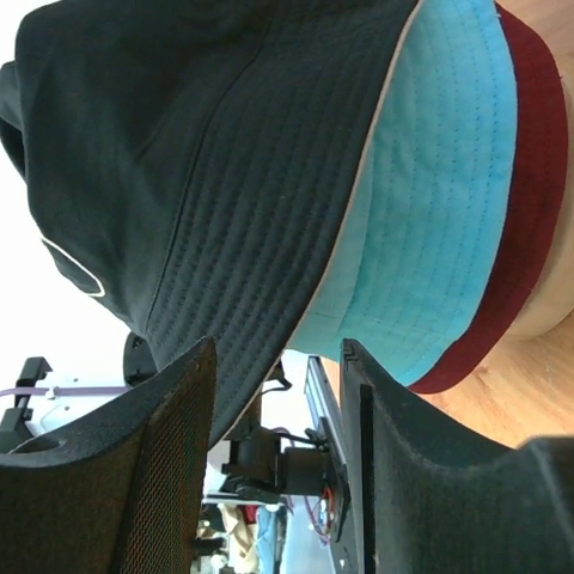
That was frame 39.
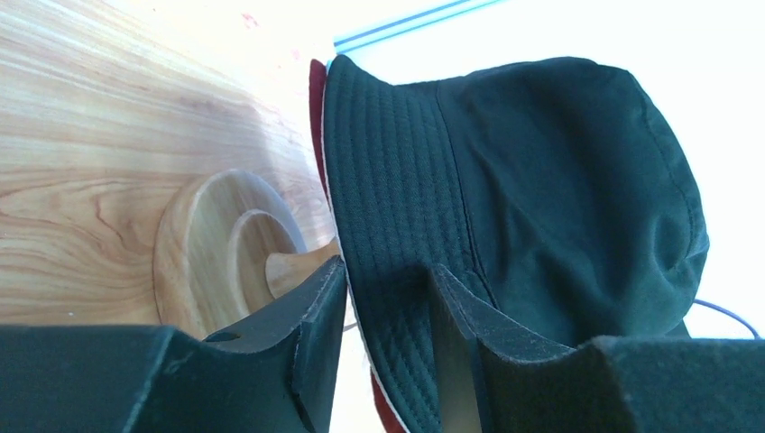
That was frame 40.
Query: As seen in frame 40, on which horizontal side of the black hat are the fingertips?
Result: left
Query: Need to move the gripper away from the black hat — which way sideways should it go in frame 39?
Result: right
